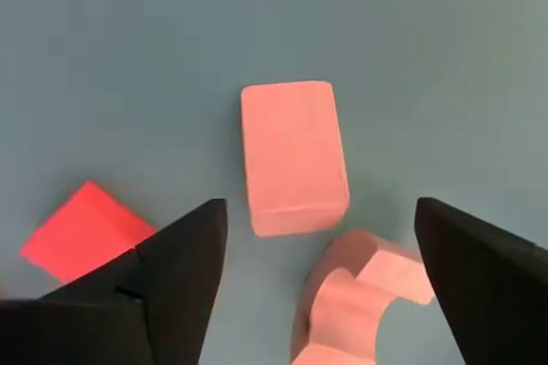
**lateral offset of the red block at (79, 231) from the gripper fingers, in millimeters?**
Left: 83 millimeters

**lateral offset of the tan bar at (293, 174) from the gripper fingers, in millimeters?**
Left: 11 millimeters

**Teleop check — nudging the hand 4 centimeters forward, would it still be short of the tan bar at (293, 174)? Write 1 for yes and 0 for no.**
0

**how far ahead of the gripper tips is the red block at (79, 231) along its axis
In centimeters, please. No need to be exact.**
2 centimeters

